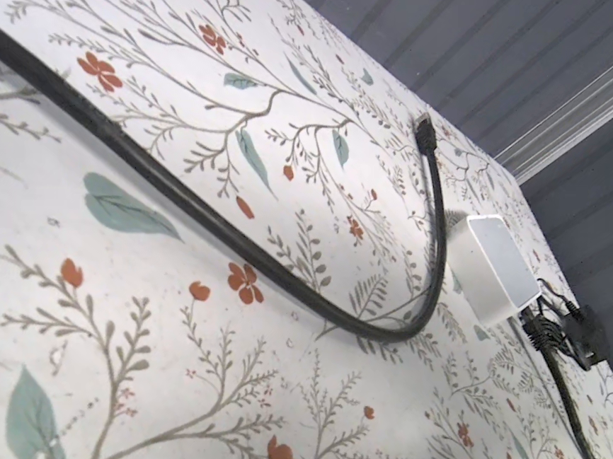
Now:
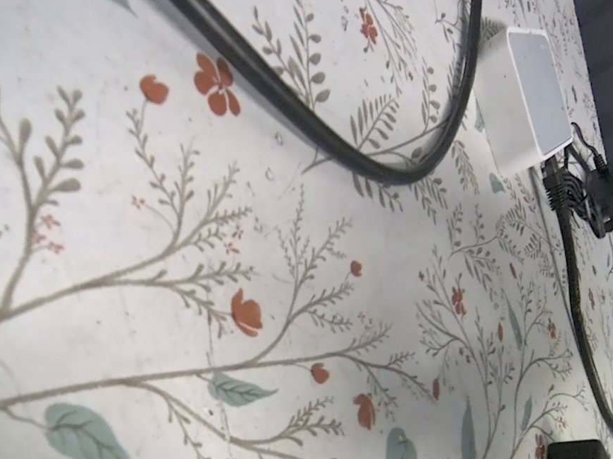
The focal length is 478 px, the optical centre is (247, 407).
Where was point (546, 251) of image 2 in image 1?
[539, 385]
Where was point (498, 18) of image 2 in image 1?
[459, 208]
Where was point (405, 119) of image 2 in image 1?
[394, 291]
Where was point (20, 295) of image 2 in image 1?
[105, 450]
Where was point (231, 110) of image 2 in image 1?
[257, 299]
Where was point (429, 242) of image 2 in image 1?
[430, 386]
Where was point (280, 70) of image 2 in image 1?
[291, 266]
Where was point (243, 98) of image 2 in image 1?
[265, 289]
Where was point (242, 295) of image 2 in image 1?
[276, 440]
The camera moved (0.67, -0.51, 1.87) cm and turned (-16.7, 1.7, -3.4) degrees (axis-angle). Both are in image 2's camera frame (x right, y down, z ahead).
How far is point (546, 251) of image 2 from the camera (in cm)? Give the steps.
In image 1: (539, 385)
Lens distortion: small, but non-square pixels can throw off triangulation
Depth ≈ 32.8 cm
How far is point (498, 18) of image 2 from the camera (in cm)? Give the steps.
In image 1: (459, 208)
Lens distortion: small, but non-square pixels can throw off triangulation
Depth ≈ 32.7 cm
